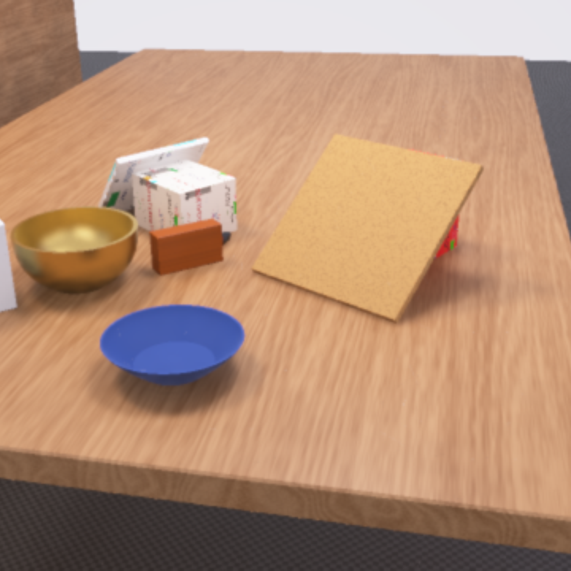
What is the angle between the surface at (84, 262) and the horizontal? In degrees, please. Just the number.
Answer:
84
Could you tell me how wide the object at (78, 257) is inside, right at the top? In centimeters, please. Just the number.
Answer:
11.8
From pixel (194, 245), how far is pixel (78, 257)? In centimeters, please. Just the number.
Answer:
13.9
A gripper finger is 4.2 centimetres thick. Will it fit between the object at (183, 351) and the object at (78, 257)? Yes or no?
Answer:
Yes.
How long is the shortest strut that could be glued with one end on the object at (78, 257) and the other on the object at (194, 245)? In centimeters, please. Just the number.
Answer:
1.4
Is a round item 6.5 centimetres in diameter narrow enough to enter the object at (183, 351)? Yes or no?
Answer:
Yes.
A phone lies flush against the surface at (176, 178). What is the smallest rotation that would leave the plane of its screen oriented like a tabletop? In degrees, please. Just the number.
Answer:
0
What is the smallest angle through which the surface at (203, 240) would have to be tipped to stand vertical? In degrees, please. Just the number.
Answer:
0
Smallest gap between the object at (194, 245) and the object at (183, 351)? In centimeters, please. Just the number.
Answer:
13.0
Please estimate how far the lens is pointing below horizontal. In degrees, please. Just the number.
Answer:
25
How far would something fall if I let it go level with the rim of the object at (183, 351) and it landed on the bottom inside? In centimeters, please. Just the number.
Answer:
2.4
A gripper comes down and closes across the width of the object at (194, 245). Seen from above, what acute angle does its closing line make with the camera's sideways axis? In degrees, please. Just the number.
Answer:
59
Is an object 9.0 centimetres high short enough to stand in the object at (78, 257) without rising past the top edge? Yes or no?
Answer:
No.
